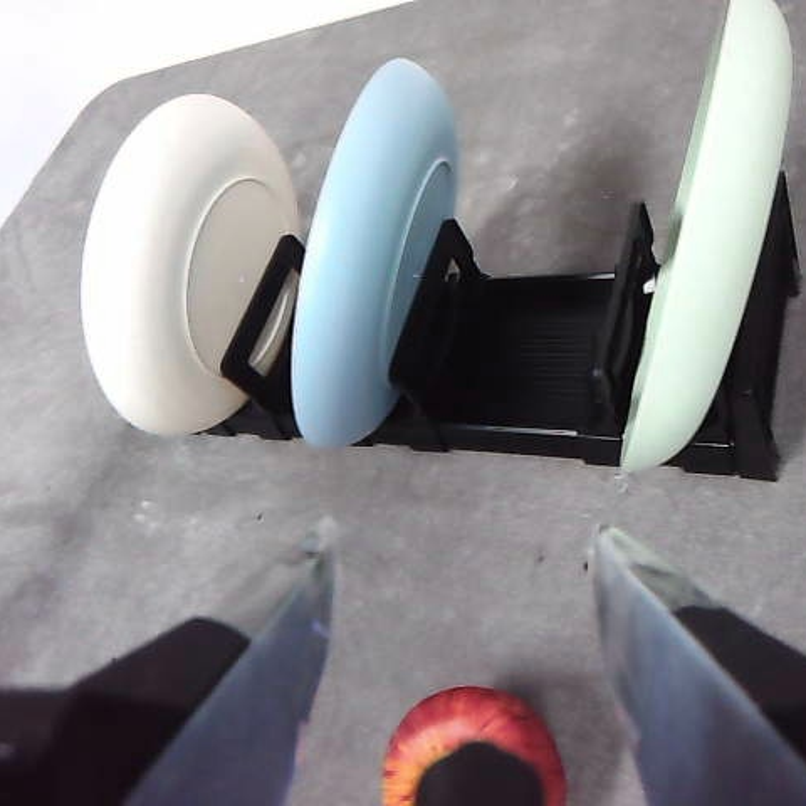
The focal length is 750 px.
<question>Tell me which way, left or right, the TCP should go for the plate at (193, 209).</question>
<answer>Left.</answer>
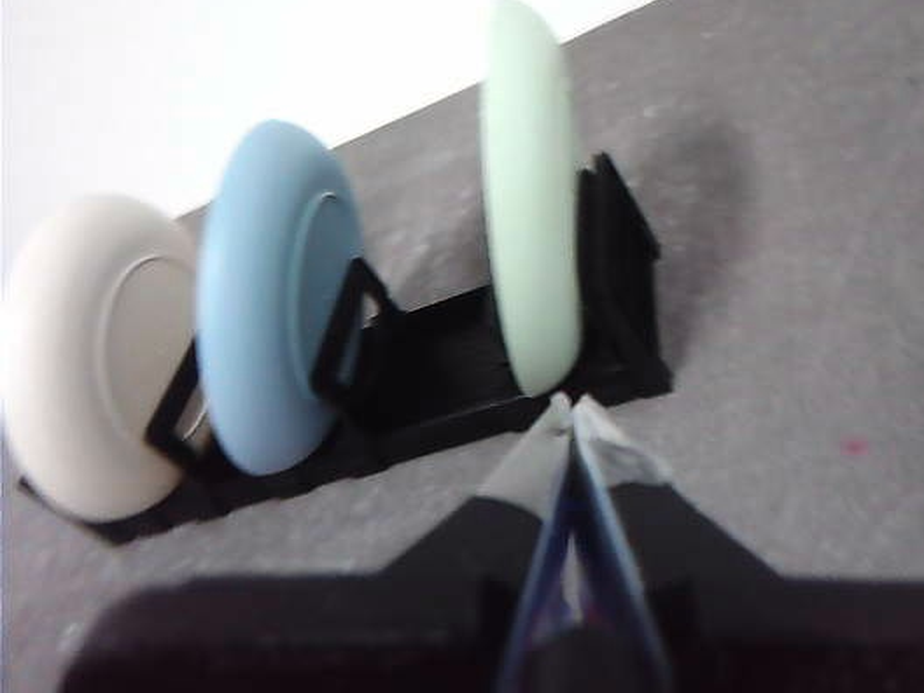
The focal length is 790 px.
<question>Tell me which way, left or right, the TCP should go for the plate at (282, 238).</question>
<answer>Left.</answer>
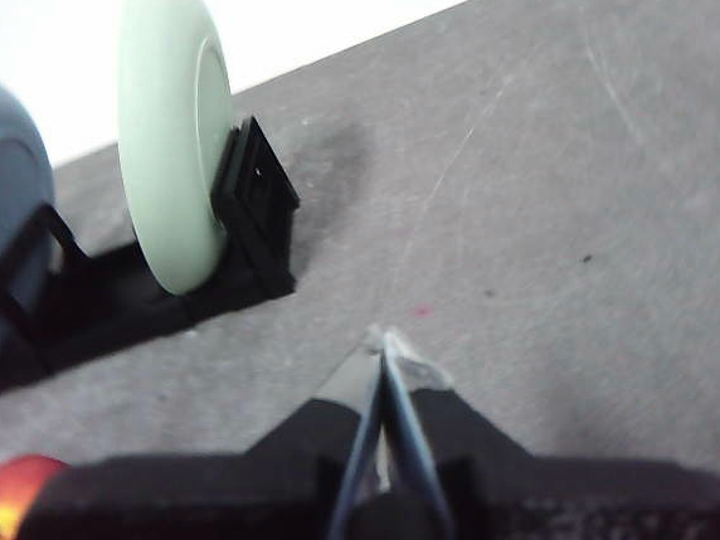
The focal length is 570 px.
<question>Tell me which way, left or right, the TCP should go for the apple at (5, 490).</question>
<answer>Left.</answer>
